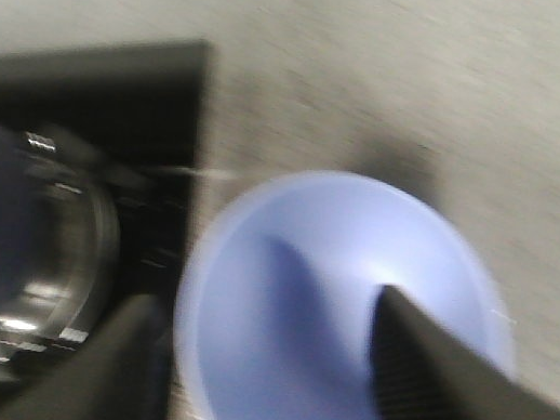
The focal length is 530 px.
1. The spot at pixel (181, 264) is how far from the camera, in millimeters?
355 mm
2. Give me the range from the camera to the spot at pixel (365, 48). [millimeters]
361 mm
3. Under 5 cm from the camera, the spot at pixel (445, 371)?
no
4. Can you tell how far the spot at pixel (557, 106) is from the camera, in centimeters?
31.6 cm
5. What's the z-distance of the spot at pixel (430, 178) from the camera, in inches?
12.8 in
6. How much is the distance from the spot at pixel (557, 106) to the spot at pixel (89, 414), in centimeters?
32.0 cm
